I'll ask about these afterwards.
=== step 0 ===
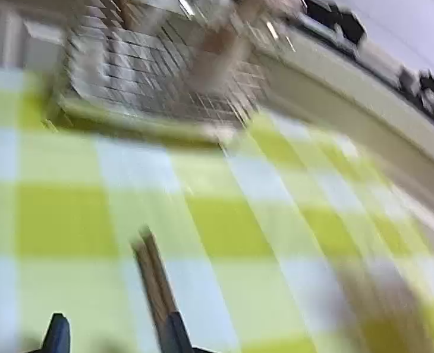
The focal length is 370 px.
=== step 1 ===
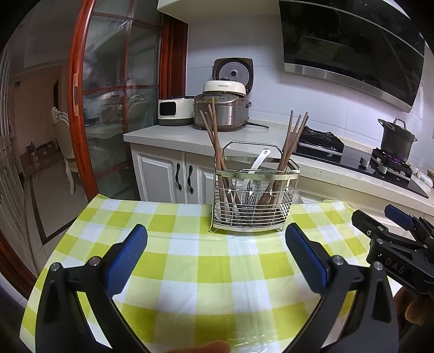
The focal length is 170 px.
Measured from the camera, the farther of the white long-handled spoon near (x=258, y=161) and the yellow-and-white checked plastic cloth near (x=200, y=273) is the white long-handled spoon.
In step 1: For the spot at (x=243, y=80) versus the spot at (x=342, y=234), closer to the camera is the spot at (x=342, y=234).
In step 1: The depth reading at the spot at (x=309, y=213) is 40 cm.
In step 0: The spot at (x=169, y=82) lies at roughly 26 cm from the camera.
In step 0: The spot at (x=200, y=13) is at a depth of 23 cm.
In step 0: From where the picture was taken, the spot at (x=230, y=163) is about 32 cm away.
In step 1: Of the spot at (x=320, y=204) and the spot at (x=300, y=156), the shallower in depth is the spot at (x=320, y=204).
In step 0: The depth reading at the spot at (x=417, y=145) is 52 cm.
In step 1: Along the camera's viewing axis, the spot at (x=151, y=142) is 70 cm out.
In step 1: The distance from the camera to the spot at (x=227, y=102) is 72 cm.
